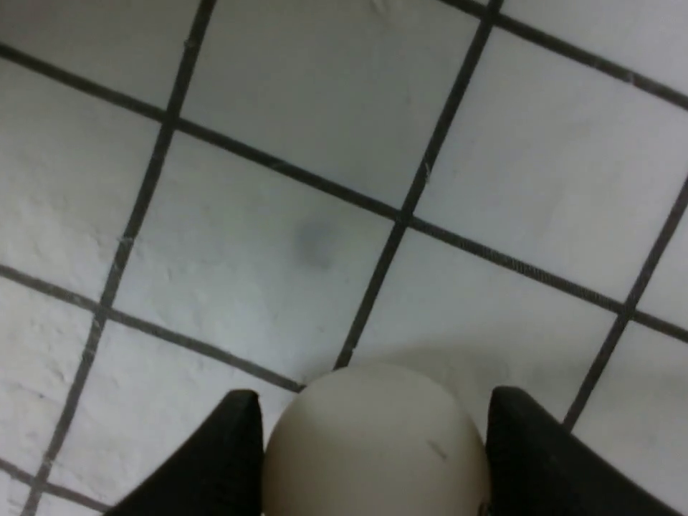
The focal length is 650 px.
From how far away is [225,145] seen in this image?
124mm

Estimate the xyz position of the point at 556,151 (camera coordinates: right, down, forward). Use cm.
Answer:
(4.0, -2.0, 12.4)

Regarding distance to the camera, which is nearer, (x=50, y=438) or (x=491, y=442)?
(x=491, y=442)

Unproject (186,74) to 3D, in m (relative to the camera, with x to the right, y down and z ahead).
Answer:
(-0.029, -0.034, 0.122)

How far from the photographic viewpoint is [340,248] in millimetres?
127

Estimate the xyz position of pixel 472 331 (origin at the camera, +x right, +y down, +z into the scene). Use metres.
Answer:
(0.026, 0.015, 0.129)

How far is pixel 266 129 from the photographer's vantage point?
124 millimetres

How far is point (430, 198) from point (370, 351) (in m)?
0.033

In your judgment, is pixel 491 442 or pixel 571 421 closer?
pixel 491 442

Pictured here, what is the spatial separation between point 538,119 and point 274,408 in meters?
0.077

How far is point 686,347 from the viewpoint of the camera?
12.9 centimetres

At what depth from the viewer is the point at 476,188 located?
12.5 centimetres

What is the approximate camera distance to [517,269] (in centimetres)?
12.7

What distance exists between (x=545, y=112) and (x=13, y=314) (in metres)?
0.110

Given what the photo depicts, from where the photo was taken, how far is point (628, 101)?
12.2 cm

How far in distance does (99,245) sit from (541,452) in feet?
0.291

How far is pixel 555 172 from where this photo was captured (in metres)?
0.124

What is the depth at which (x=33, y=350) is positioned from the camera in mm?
131

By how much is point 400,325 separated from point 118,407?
0.060 metres

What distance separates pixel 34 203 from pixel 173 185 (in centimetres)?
2.7
